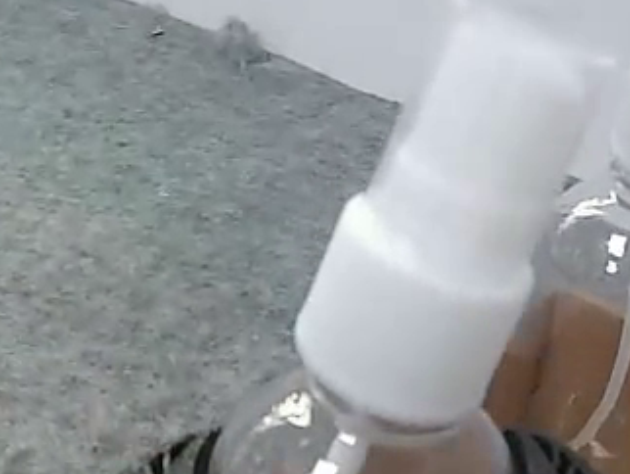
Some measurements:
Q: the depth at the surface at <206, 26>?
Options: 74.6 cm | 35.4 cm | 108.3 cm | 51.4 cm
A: 51.4 cm
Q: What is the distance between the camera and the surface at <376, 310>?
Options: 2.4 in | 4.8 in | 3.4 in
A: 3.4 in
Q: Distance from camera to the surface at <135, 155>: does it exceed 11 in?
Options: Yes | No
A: Yes
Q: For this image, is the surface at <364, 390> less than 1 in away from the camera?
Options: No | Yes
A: No
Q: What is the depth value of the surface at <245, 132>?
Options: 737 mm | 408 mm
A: 408 mm
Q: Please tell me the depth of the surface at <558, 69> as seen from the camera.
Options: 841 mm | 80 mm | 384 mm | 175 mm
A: 80 mm
